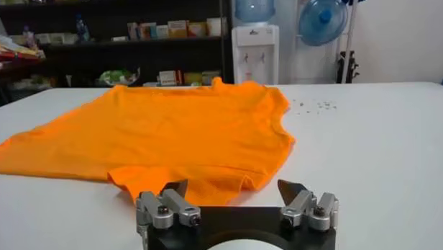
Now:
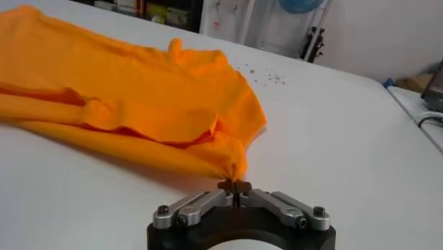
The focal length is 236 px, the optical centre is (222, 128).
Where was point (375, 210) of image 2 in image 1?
out of view
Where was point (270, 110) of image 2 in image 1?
[329, 133]
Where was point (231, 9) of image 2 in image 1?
[259, 58]
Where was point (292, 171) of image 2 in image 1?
[373, 184]
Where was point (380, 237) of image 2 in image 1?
out of view
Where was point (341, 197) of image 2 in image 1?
[439, 201]
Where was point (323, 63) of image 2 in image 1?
[362, 81]
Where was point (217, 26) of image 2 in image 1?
[249, 75]
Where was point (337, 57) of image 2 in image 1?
[376, 73]
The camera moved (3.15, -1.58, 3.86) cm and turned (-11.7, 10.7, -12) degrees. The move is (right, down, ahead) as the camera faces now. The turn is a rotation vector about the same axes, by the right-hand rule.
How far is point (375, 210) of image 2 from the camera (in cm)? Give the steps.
In image 1: out of view, so can't triangulate
Depth: about 26.6 cm
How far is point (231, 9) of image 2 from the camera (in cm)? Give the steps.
In image 1: (259, 58)
Lens distortion: small
Corrected for the turn = (259, 58) rotated by (11.7, -10.7, 12) degrees = (236, 9)
Shift in x = 236 - 231 = 5 px, too small to triangulate
Depth: about 142.1 cm
